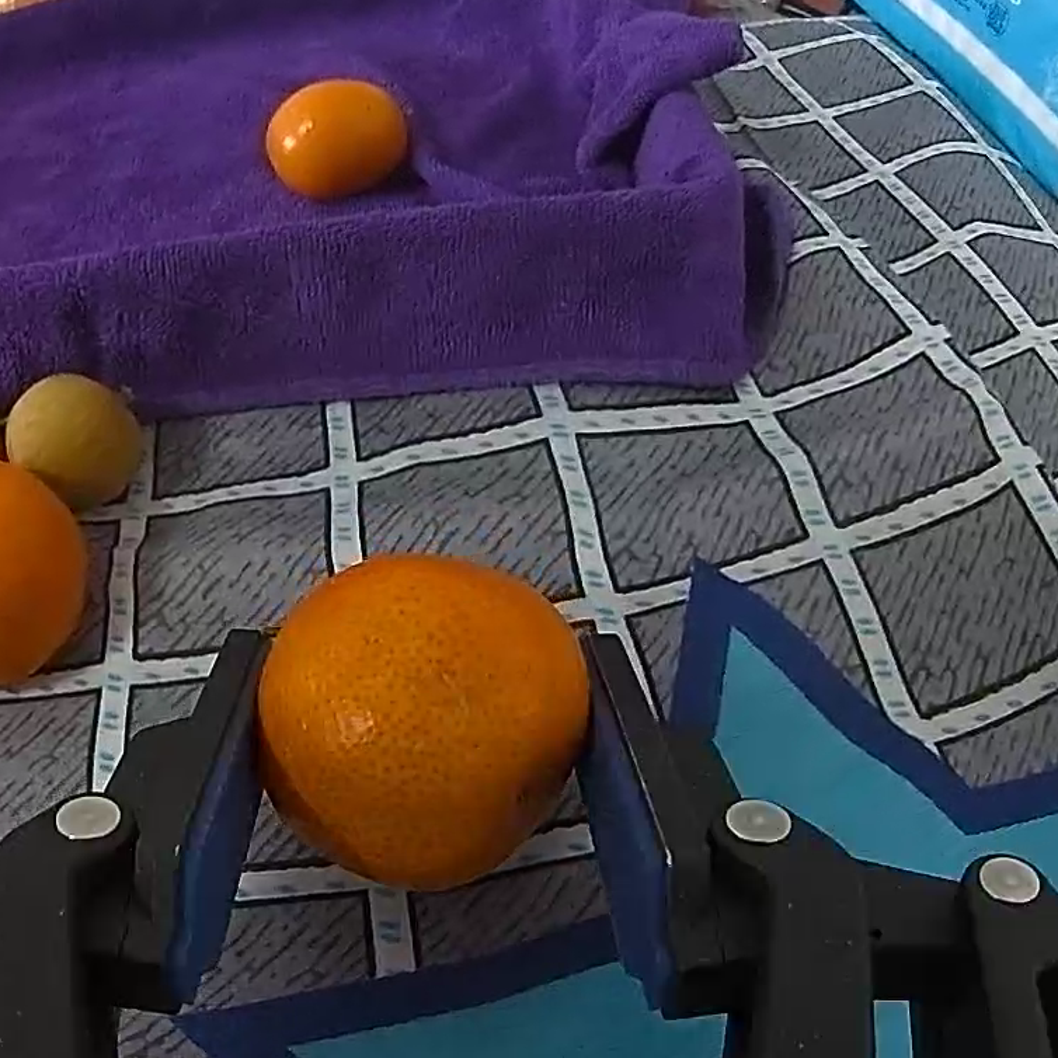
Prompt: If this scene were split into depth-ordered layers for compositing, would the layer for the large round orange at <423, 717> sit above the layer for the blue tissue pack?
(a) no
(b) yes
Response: (b) yes

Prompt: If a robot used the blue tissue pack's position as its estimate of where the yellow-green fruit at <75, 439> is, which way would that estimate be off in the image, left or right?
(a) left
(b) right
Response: (b) right

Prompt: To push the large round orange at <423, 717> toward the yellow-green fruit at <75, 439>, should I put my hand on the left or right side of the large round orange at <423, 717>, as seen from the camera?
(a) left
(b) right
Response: (b) right

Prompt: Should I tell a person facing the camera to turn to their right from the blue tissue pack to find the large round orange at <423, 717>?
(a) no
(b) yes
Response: (b) yes

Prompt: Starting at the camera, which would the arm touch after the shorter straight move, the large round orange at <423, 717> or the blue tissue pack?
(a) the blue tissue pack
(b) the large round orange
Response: (b) the large round orange

